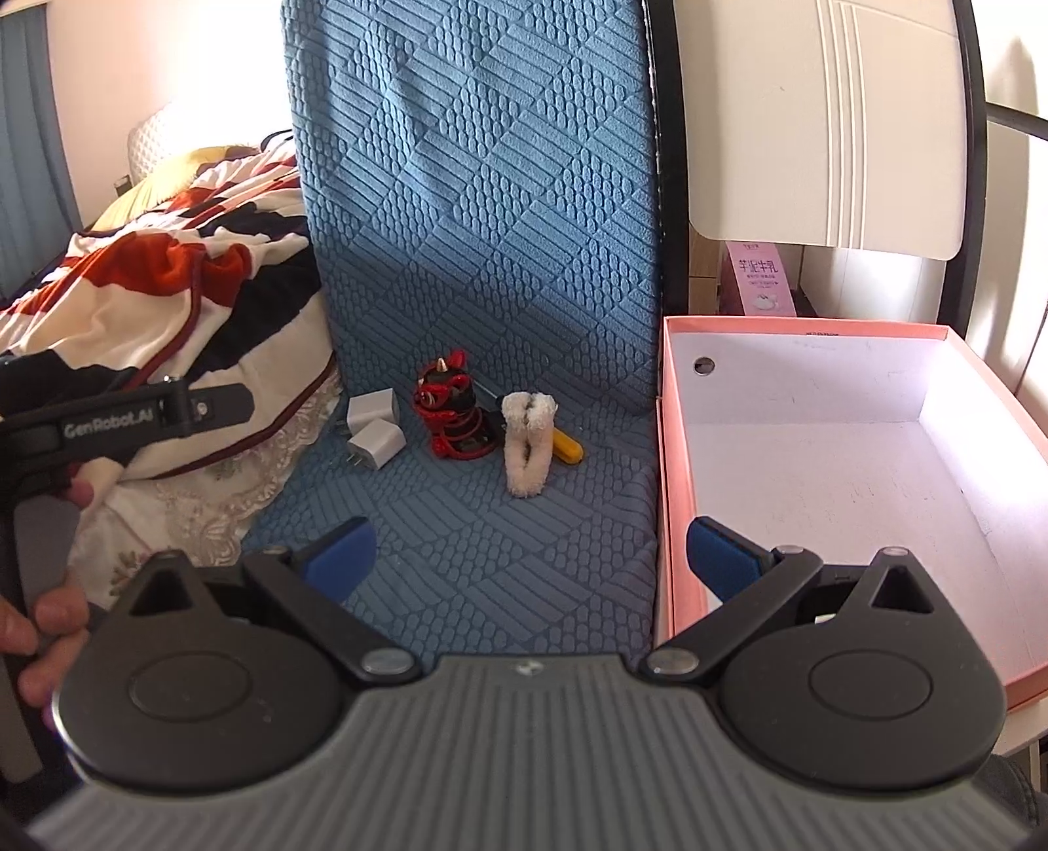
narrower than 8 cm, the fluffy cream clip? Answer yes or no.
Yes.
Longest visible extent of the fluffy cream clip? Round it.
9 cm.
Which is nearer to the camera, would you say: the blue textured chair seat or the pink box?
The pink box.
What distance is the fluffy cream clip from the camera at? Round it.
43 cm.
